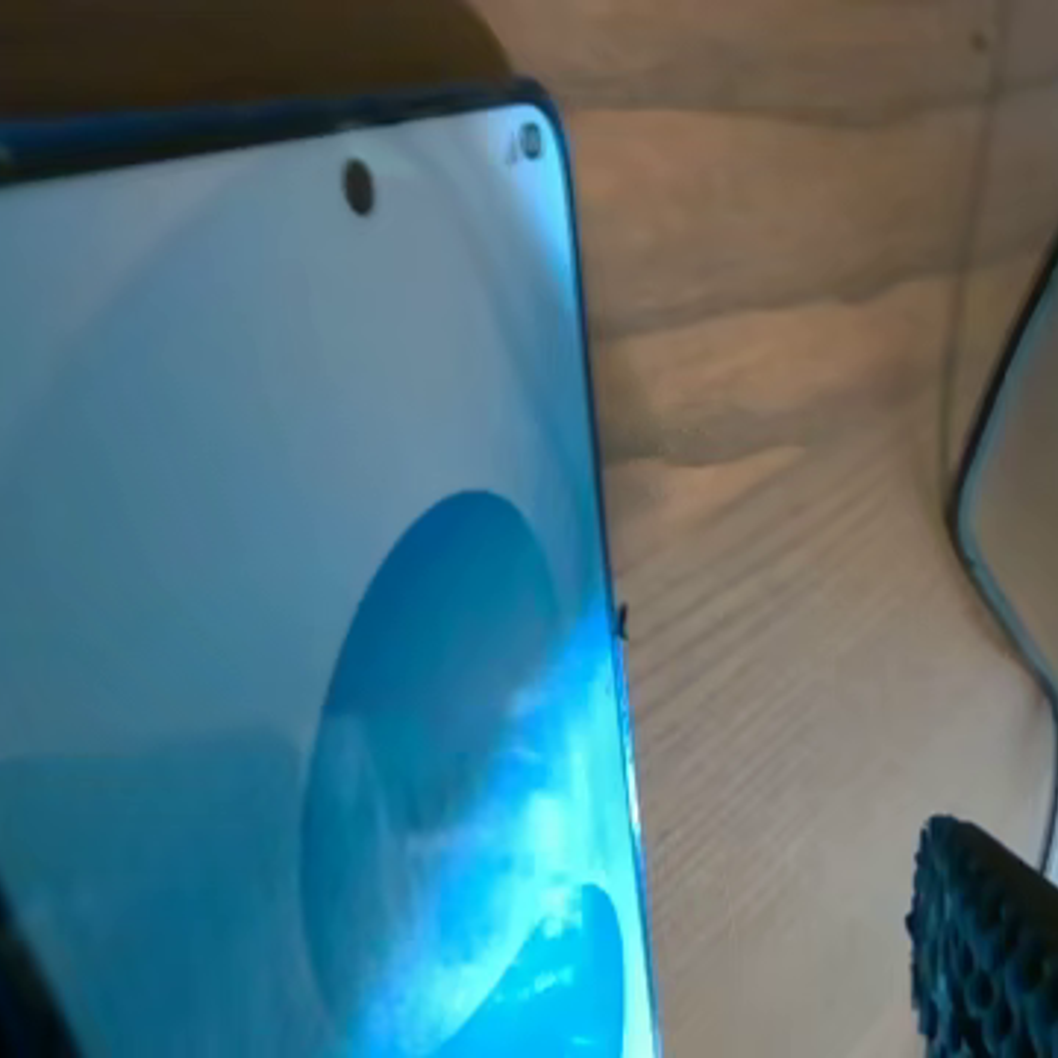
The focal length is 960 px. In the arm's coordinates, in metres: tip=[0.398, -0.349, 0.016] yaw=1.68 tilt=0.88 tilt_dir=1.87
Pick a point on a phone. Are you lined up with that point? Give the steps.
Phone: pixel (148, 424)
Spot straight below the gripper: (560, 831)
Gap right in the image ≈ -0.036 m
Gap up in the image ≈ 0.049 m
Image right, in the arm's axes = (cos(yaw), sin(yaw)) = (cos(1.68), sin(1.68)) = (-0.109, 0.994)
Image up, in the arm's axes = (-sin(yaw), cos(yaw)) = (-0.994, -0.109)
Move = gap right × image right + gap up × image up = -0.036 × (-0.109, 0.994) + 0.049 × (-0.994, -0.109) = (-0.045, -0.041) m
Goal = tip + move = (0.398, -0.349) + (-0.045, -0.041) = (0.353, -0.390) m
Distance to move = √((-0.045)² + (-0.041)²) = 0.061 m
Lined up (within 0.02 m)? 0.061 ≥ 0.02, so no
